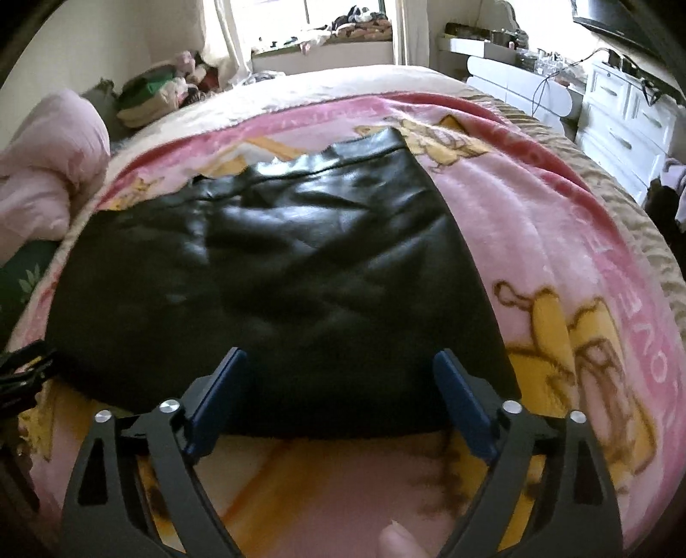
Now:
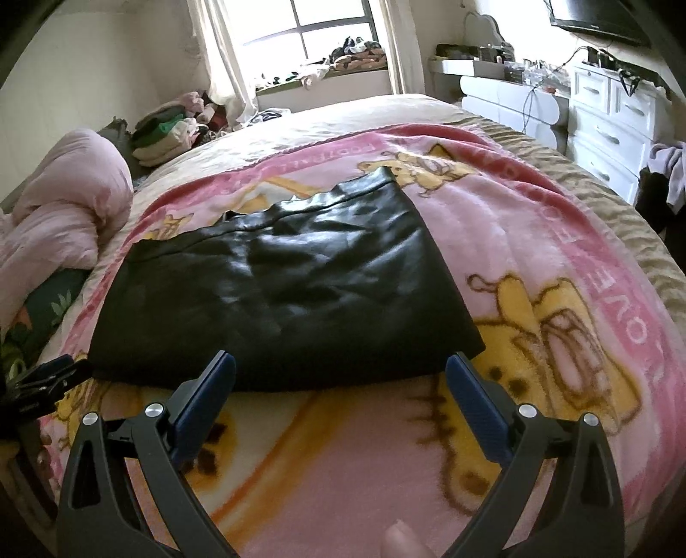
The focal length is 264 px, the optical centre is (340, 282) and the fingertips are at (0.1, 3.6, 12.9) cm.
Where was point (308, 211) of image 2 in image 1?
[289, 178]
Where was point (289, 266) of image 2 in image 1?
[257, 255]
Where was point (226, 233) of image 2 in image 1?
[186, 202]
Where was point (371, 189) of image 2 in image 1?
[375, 155]
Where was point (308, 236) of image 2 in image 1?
[286, 212]
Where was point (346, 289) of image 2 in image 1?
[337, 298]
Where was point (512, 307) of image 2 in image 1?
[549, 334]
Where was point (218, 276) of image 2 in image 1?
[168, 261]
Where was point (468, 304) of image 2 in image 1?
[496, 324]
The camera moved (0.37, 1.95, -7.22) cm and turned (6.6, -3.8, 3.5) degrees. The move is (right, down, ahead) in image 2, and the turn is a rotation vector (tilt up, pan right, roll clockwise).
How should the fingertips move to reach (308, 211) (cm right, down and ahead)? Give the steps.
Same point in image 1: (289, 178)
Lens distortion: small
With the camera's turn undone = (289, 178) rotated by (-6.6, 3.8, -3.5) degrees = (303, 215)
Shift in x = 303 - 308 = -5 px, too small to triangulate
Depth ≈ 30.0 cm
Right of the camera ≈ -3.9 cm
Down from the camera ≈ -8.3 cm
From the fingertips = (right, down, depth) - fingertips = (-3.9, -8.3, 30.0) - (0.1, 3.6, 12.9) = (-4.0, -11.9, 17.1) cm
Between the fingers? no
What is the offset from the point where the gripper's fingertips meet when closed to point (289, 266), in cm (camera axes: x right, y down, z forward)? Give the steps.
Same point in image 1: (257, 255)
Lens distortion: small
With the camera's turn undone = (257, 255) rotated by (-6.6, 3.8, -3.5) degrees = (276, 290)
Shift in y = 290 - 266 = 24 px
Pixels from centre = 290 - 282 = 8 px
Depth = (focal length * move down - pixels from centre * move ahead) / shift = (264 * 1.95 - 8 * (-7.22)) / 24 = (514.8 - (-57.76)) / 24 = 572.56 / 24 = 23.9 cm
Right of the camera = (x - centre x) * depth / focal length = (289 - 340) * 23.9 / 264 = -4.6 cm
Down from the camera = (y - centre y) * depth / focal length = (266 - 282) * 23.9 / 264 = -1.4 cm
From the fingertips = (right, down, depth) - fingertips = (-4.6, -1.4, 23.9) - (0.1, 3.6, 12.9) = (-4.7, -5.0, 11.0) cm
Between the fingers? no
